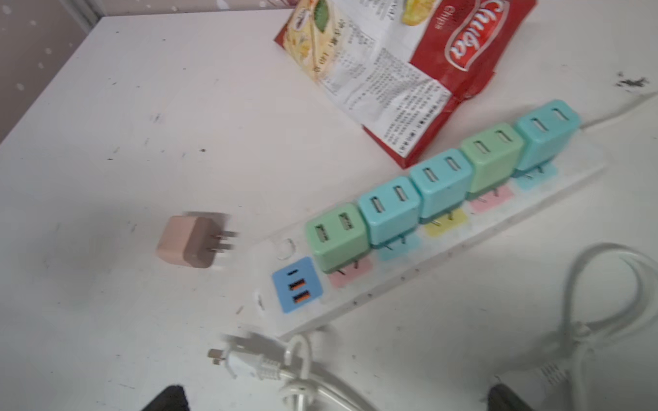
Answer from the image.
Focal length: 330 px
- estimated depth of the point at [422, 219] (cm): 25
- the point at [126, 135] depth from viewpoint (cm): 43
- depth reading for the point at [48, 135] (cm): 46
- the point at [146, 62] camera range (cm): 50
- the point at [374, 127] or the point at [202, 121] nearer camera: point at [374, 127]
